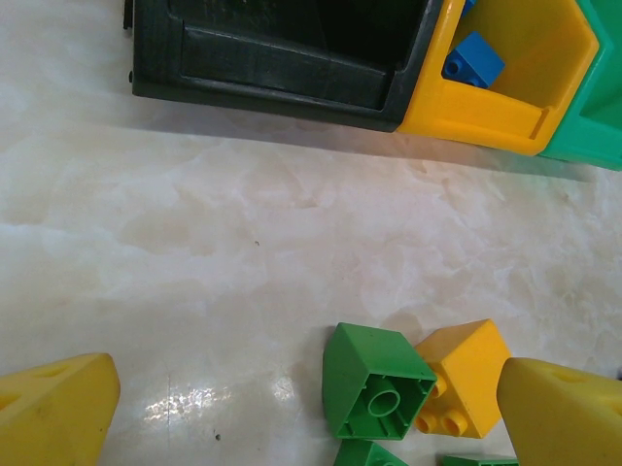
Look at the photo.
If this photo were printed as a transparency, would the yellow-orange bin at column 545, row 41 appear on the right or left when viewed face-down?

left

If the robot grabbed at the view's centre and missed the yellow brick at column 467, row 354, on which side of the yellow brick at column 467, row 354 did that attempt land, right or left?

left

